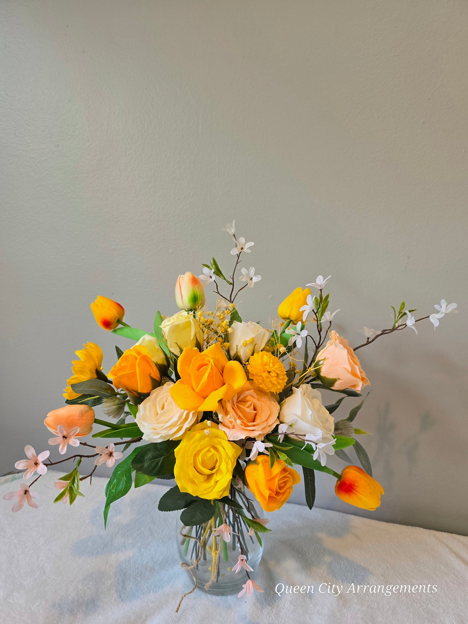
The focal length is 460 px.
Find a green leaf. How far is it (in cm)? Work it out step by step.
Pixel: (119, 481)
Opposite edges: (104, 527), (138, 446)
Span in the image = √((138 - 104)² + (527 - 446)²) = 88 px
True span ≈ 9.1 cm
Distance = focal length · true span / span in the image = 460 · 9.1 / 88 = 47.6 cm
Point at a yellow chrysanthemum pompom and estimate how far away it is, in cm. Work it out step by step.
Pixel: (267, 372)
Opposite edges: (253, 354), (280, 390)
Span in the image = √((280 - 253)² + (390 - 354)²) = 45 px
True span ≈ 4.4 cm
Distance = focal length · true span / span in the image = 460 · 4.4 / 45 = 45.0 cm
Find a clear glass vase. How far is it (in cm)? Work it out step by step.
Pixel: (226, 548)
Opposite edges: (191, 580), (254, 508)
Span in the image = √((254 - 191)² + (580 - 508)²) = 96 px
True span ≈ 11.2 cm
Distance = focal length · true span / span in the image = 460 · 11.2 / 96 = 53.7 cm
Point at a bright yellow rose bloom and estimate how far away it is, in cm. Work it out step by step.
Pixel: (205, 462)
Opposite edges: (208, 421), (213, 513)
Span in the image = √((213 - 208)² + (513 - 421)²) = 92 px
True span ≈ 8.6 cm
Distance = focal length · true span / span in the image = 460 · 8.6 / 92 = 43.0 cm
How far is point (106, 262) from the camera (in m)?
0.69
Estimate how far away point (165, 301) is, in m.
0.69
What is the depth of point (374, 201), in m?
0.61
